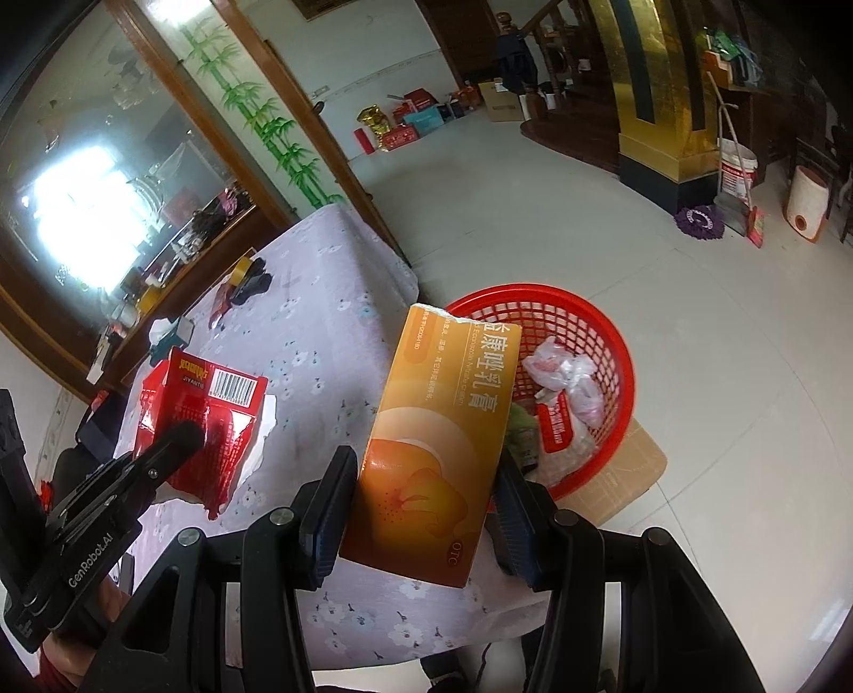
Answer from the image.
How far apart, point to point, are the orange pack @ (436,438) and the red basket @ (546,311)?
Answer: 23.5 cm
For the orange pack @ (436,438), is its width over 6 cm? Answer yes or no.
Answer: no
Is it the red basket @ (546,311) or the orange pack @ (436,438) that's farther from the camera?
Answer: the red basket
